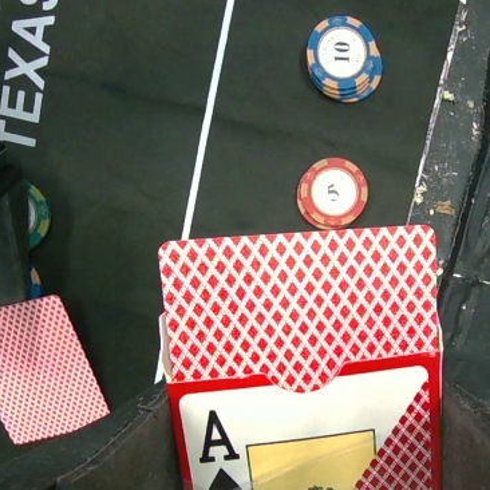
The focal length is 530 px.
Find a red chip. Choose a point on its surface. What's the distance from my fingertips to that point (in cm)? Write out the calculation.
Where the fingertips would meet: at (312, 388), depth ≈ 14.9 cm
Red chip: at (334, 186), depth ≈ 31.0 cm
Ahead = object depth − fingertip depth = 31.0 − 14.9 = 16.1 cm
Right of the fingertips ≈ 1.0 cm
Down from the fingertips ≈ -9.9 cm
Distance = √(ahead² + right² + down²) = √(16.1² + 1.0² + (-9.9)²) = 18.9 cm
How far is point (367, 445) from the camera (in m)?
0.130
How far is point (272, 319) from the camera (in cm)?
12.2
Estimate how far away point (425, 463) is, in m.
0.134
